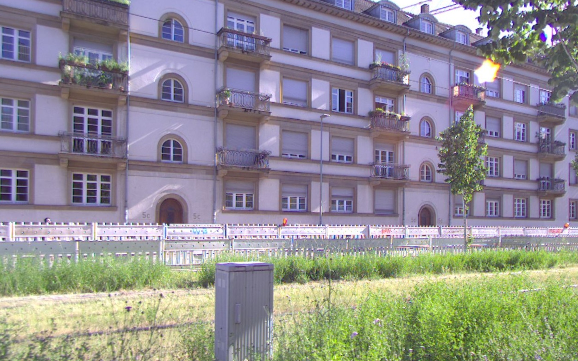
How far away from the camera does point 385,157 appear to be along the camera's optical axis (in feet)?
106

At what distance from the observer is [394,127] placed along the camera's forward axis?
3152cm

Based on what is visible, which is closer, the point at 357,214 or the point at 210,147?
the point at 210,147

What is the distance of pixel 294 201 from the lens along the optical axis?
2847 centimetres

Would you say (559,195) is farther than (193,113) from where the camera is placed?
Yes

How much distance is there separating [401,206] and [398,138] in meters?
4.68

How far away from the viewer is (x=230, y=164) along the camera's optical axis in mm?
25454

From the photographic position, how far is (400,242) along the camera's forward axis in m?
17.8

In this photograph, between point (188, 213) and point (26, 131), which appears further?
point (188, 213)

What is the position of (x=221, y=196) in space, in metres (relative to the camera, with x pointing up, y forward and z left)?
(-0.91, 25.93, 3.84)

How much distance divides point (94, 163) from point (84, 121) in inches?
81.6

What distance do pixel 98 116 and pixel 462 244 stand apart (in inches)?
719

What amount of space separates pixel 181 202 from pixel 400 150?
16.2m

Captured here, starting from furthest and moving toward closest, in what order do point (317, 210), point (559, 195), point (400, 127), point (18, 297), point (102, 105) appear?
point (559, 195)
point (400, 127)
point (317, 210)
point (102, 105)
point (18, 297)

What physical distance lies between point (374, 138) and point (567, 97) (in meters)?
26.4

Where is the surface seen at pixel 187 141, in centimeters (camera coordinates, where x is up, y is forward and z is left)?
(203, 2520, 554)

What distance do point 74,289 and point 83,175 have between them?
46.8 feet

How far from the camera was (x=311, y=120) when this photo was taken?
95.5 feet

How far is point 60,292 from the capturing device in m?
9.43

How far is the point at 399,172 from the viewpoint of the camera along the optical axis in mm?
31836

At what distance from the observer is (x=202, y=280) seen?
1156cm

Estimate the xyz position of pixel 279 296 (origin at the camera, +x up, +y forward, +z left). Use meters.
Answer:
(-2.25, 9.01, 0.19)

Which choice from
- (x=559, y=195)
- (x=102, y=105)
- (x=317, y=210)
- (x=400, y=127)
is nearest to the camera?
(x=102, y=105)
